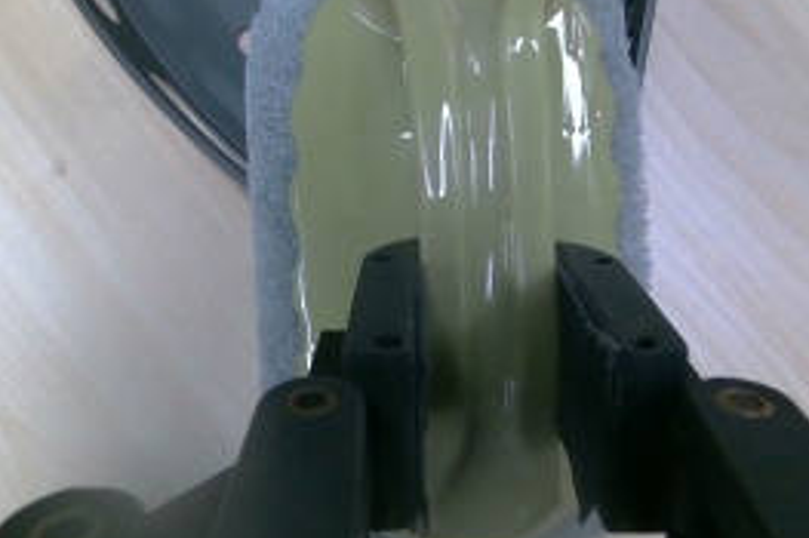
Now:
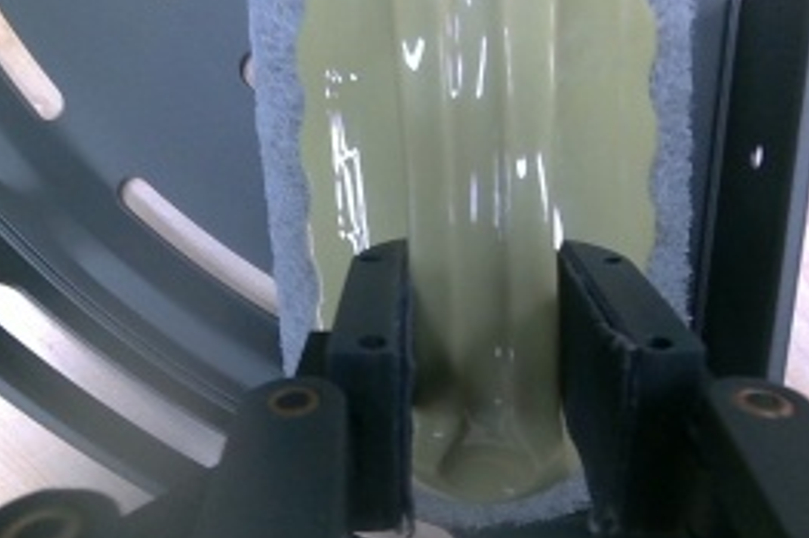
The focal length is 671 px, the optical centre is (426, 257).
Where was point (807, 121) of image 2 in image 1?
[650, 2]
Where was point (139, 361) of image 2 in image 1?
[230, 153]
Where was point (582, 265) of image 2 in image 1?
on the gripper
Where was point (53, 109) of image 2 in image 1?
out of view
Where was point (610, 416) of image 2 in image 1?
on the gripper
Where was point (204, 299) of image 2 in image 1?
hidden
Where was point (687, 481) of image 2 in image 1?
on the gripper
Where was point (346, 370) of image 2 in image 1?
on the gripper
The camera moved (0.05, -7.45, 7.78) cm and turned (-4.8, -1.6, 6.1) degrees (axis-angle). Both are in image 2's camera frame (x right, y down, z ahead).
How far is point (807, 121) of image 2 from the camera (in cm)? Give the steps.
In image 1: (650, 2)
Lens distortion: small
Corrected for the turn = (650, 2) rotated by (4.8, 1.6, -6.1) degrees = (647, -92)
Disparity in y = -92 - 121 = -213 px
Pixels from centre = -92 - 257 = -349 px
Depth = (focal length * move down - pixels from centre * move ahead) / disparity = (671 * (-7.45) - (-349) * 7.78) / (-213) = (-4998.95 - (-2715.22)) / (-213) = -2283.73 / (-213) = 10.7 cm
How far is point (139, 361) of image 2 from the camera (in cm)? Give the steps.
In image 1: (230, 153)
Lens distortion: small
Corrected for the turn = (230, 153) rotated by (4.8, 1.6, -6.1) degrees = (234, 116)
Disparity in y = 116 - 361 = -245 px
Pixels from centre = 116 - 257 = -141 px
Depth = (focal length * move down - pixels from centre * move ahead) / disparity = (671 * (-7.45) - (-141) * 7.78) / (-245) = (-4998.95 - (-1096.98)) / (-245) = -3901.97 / (-245) = 15.9 cm
